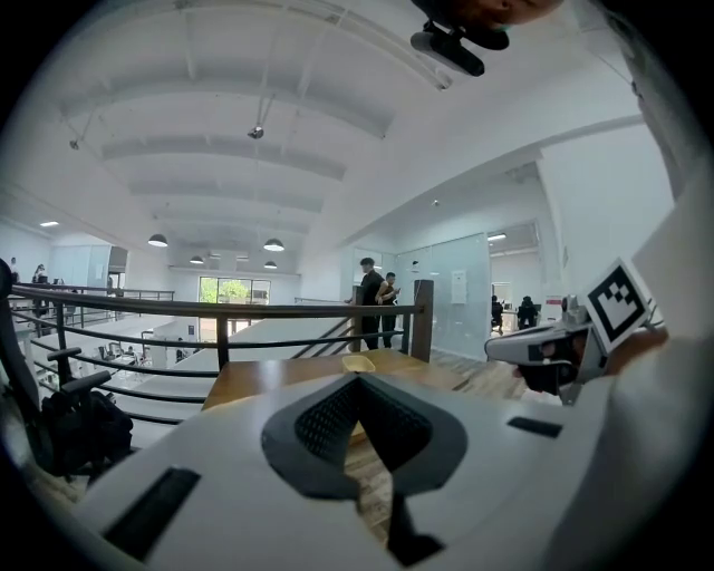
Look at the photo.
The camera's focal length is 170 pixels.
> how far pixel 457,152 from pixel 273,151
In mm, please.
3172 millimetres.
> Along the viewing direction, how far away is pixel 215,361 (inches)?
72.3 inches.
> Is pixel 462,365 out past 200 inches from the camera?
No.
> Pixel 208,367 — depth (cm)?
175.6 centimetres.
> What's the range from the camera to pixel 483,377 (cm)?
194.2 centimetres.
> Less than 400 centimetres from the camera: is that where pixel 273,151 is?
Yes.
